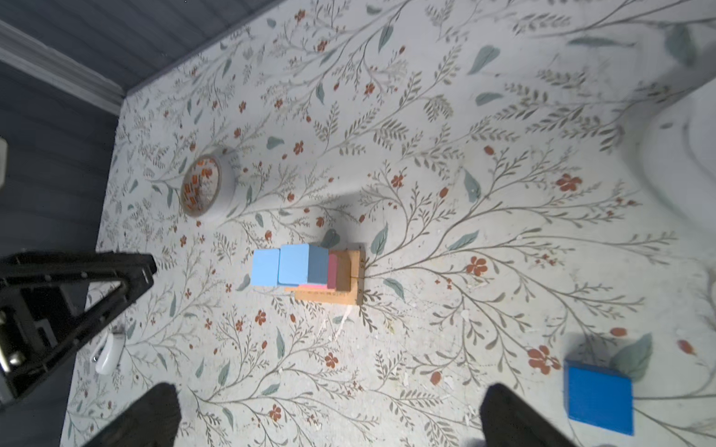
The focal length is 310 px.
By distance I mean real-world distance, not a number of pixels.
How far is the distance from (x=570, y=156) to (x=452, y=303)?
14.3 centimetres

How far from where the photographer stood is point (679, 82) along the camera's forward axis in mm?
240

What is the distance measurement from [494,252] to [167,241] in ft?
1.542

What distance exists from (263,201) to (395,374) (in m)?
0.250

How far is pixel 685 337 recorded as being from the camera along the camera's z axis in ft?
0.698

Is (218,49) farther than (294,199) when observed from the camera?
Yes

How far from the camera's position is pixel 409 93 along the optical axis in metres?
0.334

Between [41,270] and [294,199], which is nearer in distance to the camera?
[41,270]

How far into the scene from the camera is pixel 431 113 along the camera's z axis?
1.047ft

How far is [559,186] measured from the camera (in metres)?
0.258

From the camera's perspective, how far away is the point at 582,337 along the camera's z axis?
234 mm

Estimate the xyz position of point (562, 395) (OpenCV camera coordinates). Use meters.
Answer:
(0.142, 0.113, 0.232)

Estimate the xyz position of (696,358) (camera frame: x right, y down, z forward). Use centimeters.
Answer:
(20.4, 7.7, 20.9)

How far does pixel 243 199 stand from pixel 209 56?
0.944 ft

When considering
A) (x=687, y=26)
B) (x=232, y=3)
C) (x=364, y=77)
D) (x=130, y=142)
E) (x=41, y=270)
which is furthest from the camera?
(x=130, y=142)

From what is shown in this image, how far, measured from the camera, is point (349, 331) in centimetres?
31.1

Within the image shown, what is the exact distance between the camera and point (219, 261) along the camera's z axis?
41.5 centimetres

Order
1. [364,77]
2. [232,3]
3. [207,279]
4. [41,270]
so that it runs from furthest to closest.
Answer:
1. [232,3]
2. [207,279]
3. [364,77]
4. [41,270]

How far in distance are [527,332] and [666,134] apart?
0.146 m

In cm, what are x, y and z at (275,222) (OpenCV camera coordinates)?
(-10.6, -0.1, 38.3)

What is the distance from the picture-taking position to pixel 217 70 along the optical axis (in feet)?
1.664

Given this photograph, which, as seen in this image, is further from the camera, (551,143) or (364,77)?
(364,77)

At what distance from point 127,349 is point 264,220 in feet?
1.067
